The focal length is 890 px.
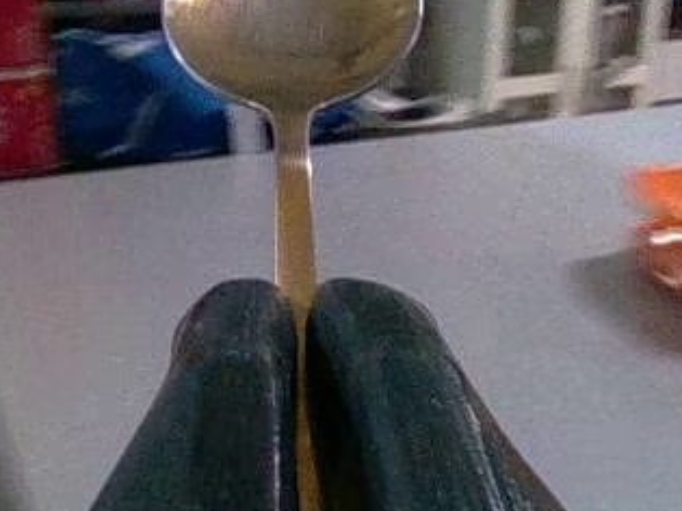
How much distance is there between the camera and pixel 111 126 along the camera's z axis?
0.898m

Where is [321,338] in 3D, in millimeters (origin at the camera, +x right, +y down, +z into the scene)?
(-2, 8, 89)

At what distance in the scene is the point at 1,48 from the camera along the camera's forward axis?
821 millimetres

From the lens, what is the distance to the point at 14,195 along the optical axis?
2.567 feet

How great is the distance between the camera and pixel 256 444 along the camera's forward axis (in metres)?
0.066

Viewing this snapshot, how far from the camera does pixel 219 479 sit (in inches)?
2.47

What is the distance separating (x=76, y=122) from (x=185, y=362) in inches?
34.35

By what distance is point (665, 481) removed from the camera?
401 millimetres

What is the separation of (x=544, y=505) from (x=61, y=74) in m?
0.895

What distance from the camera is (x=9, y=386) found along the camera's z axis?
441 mm

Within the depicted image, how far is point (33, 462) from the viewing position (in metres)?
0.378

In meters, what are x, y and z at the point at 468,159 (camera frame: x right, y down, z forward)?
(0.128, -0.098, 0.924)

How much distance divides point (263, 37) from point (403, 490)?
0.293 ft

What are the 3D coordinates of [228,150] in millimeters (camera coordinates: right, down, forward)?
(-118, -109, 916)

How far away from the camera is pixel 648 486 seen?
397 millimetres

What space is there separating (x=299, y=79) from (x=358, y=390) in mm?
71
